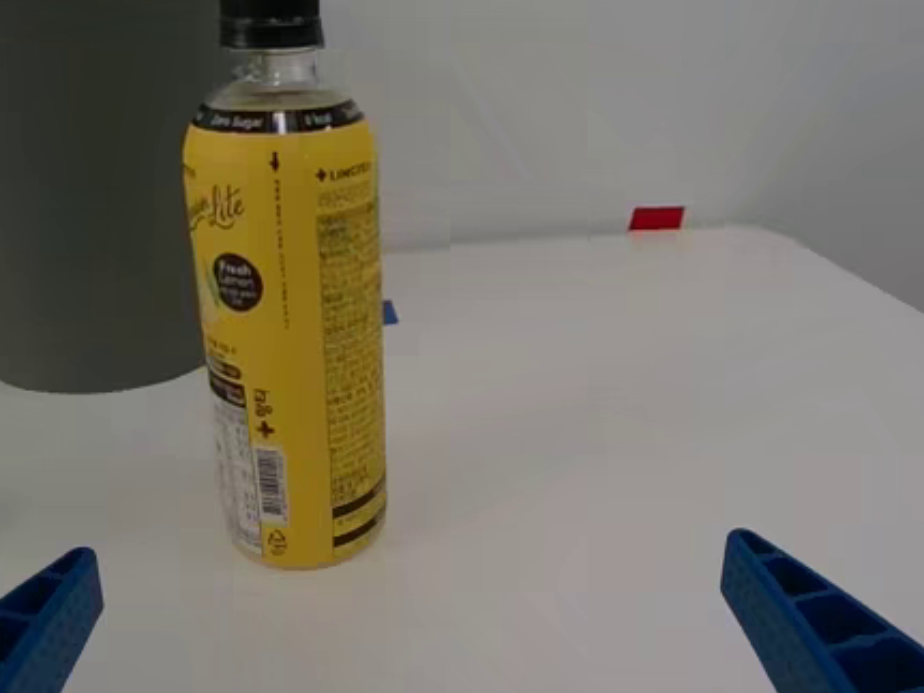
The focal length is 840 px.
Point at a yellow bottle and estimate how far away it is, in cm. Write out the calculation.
Pixel: (288, 275)
Endpoints: (196, 274), (380, 265)
Size in pixels = sqrt((380 - 196)^2 + (274 - 265)^2) = 184 px
True size: about 6.0 cm
Distance from the camera = focal length * true size / size in pixels = 840 * 6.0 / 184 = 27.4 cm
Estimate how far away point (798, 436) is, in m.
0.39
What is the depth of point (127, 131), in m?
0.38
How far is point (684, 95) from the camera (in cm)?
61.6
